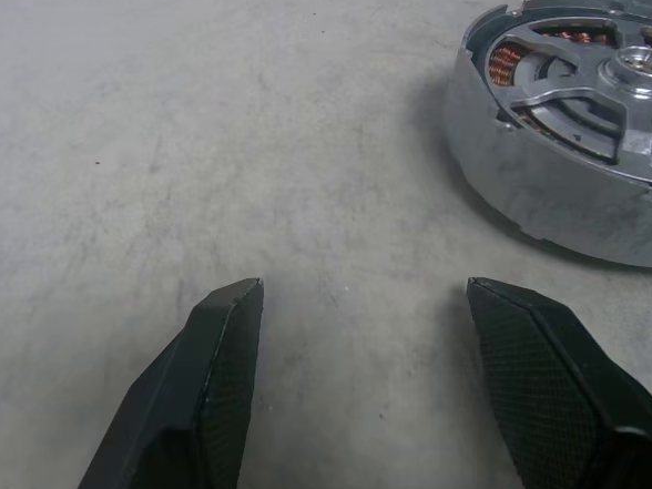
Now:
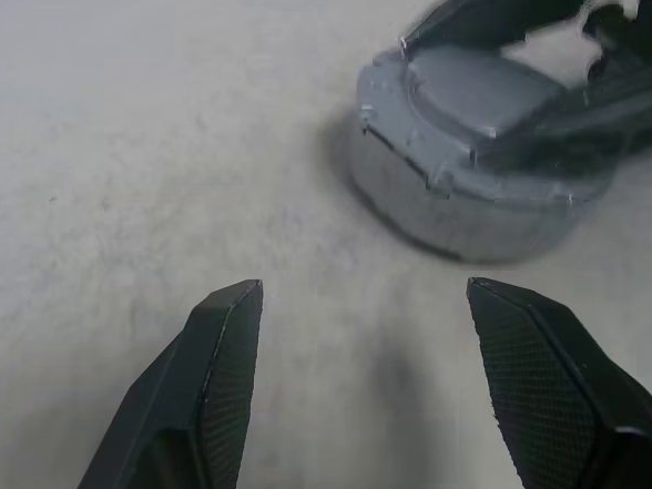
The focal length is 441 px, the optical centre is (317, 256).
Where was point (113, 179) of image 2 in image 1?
[163, 142]
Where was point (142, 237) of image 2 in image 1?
[193, 207]
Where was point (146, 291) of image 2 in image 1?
[196, 268]
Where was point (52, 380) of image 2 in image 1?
[84, 371]
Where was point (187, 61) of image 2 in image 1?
[248, 18]
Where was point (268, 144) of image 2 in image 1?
[339, 103]
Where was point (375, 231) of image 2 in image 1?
[472, 203]
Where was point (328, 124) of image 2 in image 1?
[409, 81]
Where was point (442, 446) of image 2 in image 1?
hidden
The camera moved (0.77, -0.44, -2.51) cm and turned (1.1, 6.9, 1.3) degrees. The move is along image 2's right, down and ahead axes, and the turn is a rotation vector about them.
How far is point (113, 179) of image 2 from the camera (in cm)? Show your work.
Same point in image 1: (163, 142)
Lens distortion: small
Corrected for the turn = (163, 142) rotated by (-1.1, -6.9, -1.3) degrees = (99, 150)
Disparity in y = 150 − 179 = -29 px
Pixels from centre = 150 − 256 = -106 px
Depth = (focal length × move down − pixels from centre × move ahead) ÷ disparity = (441 × (-0.44) − (-106) × (-2.51)) ÷ (-29) = (-194.04 − 266.06) ÷ (-29) = -460.1 ÷ (-29) = 15.9 cm
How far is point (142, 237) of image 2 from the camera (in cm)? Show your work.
Same point in image 1: (193, 207)
Lens distortion: small
Corrected for the turn = (193, 207) rotated by (-1.1, -6.9, -1.3) degrees = (133, 217)
Disparity in y = 217 − 237 = -20 px
Pixels from centre = 217 − 256 = -39 px
Depth = (focal length × move down − pixels from centre × move ahead) ÷ disparity = (441 × (-0.44) − (-39) × (-2.51)) ÷ (-20) = (-194.04 − 97.89) ÷ (-20) = -291.93 ÷ (-20) = 14.6 cm
